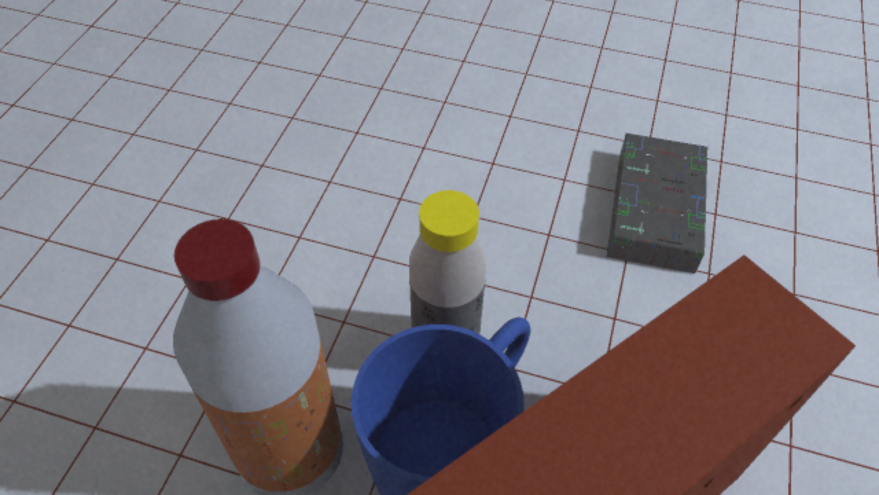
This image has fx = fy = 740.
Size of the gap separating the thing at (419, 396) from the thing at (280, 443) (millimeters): 12 mm
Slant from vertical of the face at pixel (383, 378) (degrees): 3 degrees
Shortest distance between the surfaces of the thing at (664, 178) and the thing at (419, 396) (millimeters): 109 mm
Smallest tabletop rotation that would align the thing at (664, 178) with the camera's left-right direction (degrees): 76 degrees
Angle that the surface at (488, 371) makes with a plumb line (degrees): 3 degrees
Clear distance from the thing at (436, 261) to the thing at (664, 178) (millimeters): 113 mm
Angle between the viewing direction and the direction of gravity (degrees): 38 degrees
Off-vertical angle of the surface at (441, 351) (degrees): 3 degrees
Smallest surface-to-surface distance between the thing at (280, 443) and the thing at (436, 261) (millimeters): 61 mm
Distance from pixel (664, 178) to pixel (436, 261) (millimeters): 233 mm
